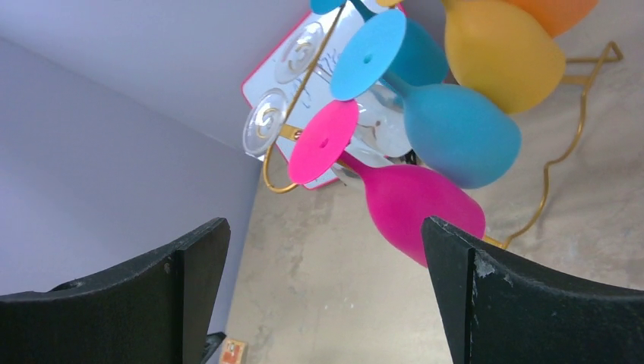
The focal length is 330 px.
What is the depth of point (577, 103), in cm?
43.9
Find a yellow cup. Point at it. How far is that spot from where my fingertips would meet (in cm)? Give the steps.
Where the fingertips would meet: at (324, 221), depth ≈ 15.0 cm
Yellow cup: at (506, 58), depth ≈ 27.5 cm
Ahead = object depth − fingertip depth = 27.5 − 15.0 = 12.5 cm
Right of the fingertips ≈ 15.1 cm
Down from the fingertips ≈ -12.4 cm
Distance = √(ahead² + right² + down²) = √(12.5² + 15.1² + (-12.4)²) = 23.2 cm
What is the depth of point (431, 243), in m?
0.137
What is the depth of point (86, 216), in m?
0.796
